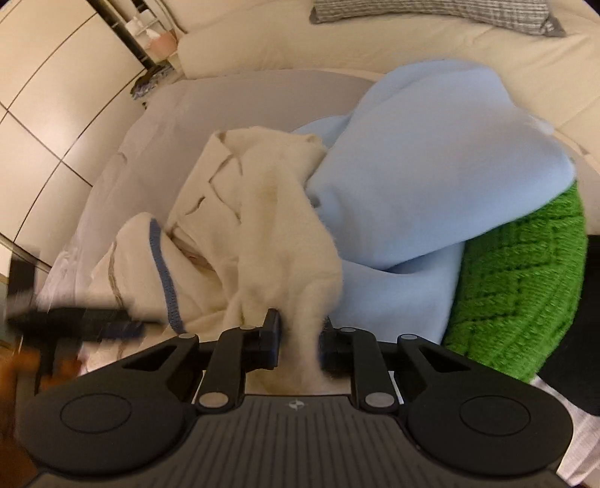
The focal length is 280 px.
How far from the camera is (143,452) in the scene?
37 millimetres

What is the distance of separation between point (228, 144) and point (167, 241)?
0.559ft

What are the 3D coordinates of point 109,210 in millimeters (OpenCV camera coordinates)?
(-460, -111, 576)

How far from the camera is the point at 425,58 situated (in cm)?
27.7

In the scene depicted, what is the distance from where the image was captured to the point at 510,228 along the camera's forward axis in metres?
0.12

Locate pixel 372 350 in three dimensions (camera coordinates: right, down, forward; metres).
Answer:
(0.023, 0.029, 0.081)

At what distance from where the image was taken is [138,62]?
133.3 cm

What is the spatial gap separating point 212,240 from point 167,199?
0.16 meters

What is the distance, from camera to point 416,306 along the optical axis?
0.13 metres

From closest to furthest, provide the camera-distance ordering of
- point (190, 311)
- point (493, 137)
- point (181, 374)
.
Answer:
point (181, 374), point (493, 137), point (190, 311)

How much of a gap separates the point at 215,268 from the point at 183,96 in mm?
623

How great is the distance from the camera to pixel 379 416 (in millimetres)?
51

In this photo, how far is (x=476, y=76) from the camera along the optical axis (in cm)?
21.1

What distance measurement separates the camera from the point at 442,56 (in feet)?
0.85

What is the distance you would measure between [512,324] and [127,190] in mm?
702

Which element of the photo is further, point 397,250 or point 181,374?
point 397,250

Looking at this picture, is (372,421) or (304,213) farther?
(304,213)
